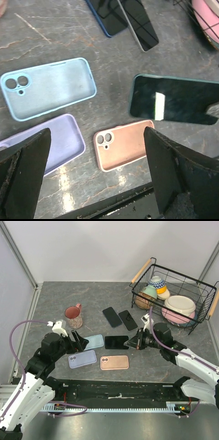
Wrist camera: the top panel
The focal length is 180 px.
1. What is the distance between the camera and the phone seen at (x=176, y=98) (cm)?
27 cm
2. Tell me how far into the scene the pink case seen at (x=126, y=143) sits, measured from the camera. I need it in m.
0.37 m
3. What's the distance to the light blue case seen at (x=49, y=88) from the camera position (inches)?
12 in
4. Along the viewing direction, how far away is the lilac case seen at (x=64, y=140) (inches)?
12 in
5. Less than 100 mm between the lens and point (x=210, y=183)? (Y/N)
Y
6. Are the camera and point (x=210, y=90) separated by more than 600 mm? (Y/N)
N
